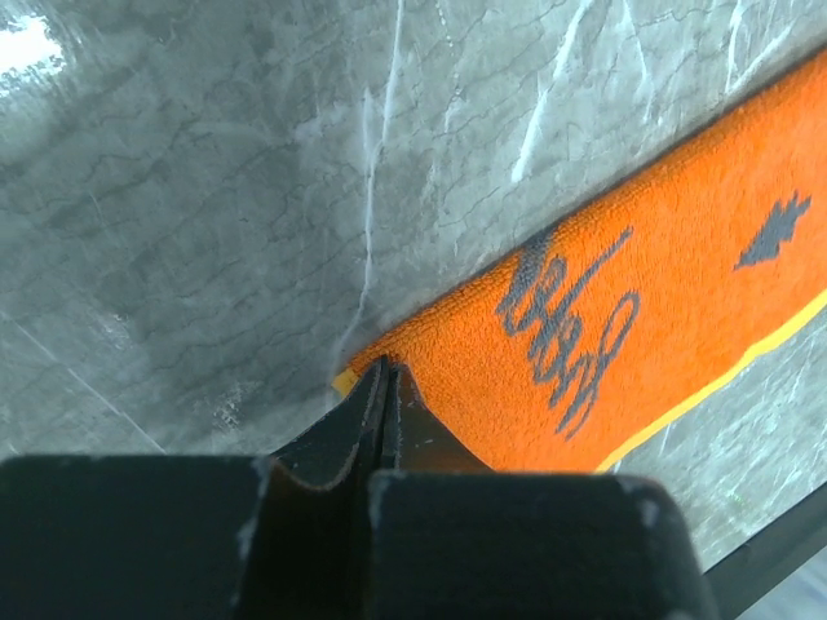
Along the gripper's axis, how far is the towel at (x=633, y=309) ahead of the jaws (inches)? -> 1.5 in forward.
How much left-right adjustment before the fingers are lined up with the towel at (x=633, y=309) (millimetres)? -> Looks like 86 mm right.
